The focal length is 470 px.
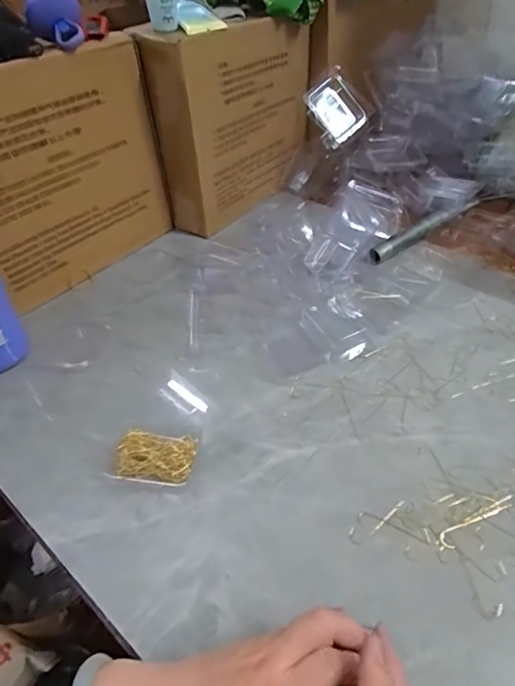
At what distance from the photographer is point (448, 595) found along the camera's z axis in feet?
1.160

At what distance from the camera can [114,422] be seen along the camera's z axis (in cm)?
47.8

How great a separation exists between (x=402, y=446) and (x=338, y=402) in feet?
0.255

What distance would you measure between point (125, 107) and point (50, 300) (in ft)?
0.896

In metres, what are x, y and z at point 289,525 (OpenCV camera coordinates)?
(0.028, 0.149, 0.400)

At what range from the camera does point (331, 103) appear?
752 mm

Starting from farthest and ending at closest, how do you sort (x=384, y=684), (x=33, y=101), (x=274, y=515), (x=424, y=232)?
(x=424, y=232)
(x=33, y=101)
(x=274, y=515)
(x=384, y=684)

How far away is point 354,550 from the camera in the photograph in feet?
1.257

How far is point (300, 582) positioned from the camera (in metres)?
0.370

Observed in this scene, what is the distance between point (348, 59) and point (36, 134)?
510 mm

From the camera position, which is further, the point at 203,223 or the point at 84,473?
the point at 203,223

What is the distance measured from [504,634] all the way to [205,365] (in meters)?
0.354

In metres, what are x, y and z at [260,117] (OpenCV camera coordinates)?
(0.005, -0.350, 0.704)

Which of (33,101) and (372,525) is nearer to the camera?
(372,525)

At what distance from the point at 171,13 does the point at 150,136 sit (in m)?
0.154

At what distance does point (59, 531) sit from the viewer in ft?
1.355

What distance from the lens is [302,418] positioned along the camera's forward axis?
478 millimetres

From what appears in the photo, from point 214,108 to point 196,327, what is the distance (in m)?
0.308

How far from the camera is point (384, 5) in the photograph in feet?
2.478

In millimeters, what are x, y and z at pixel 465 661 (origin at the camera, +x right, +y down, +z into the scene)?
(141, 213, 325)

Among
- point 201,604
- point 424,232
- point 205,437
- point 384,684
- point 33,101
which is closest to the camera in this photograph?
point 384,684

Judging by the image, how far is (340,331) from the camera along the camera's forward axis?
55.9cm
